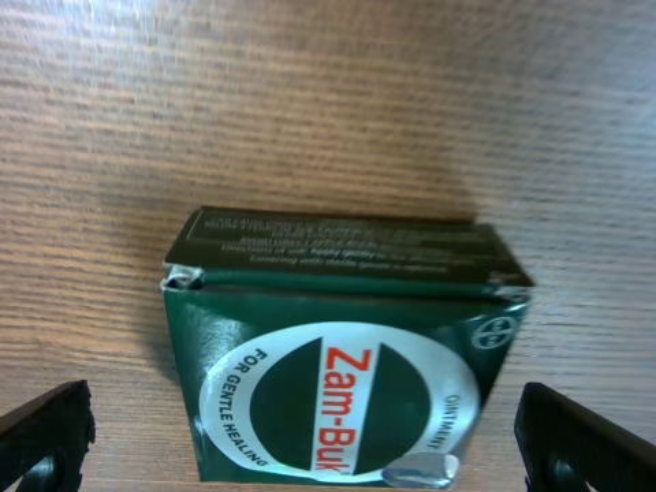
**What is the distance between the camera and pixel (x=555, y=387)?**
around 12.8 centimeters

**What is the distance between the camera and pixel (x=392, y=339)?**
around 7.7 centimeters

**What is the distance between the camera and pixel (x=338, y=392)?**
around 8.5 centimeters

**What is the distance between the camera and pixel (x=176, y=323)?**
around 7.5 centimeters

**What is the distance between the camera and pixel (x=368, y=412)?**
around 8.8 centimeters

**What is the distance between the camera and pixel (x=63, y=335)?**
around 11.2 centimeters

**From pixel (x=142, y=444), how far is pixel (x=555, y=387)?**
around 12.6 centimeters

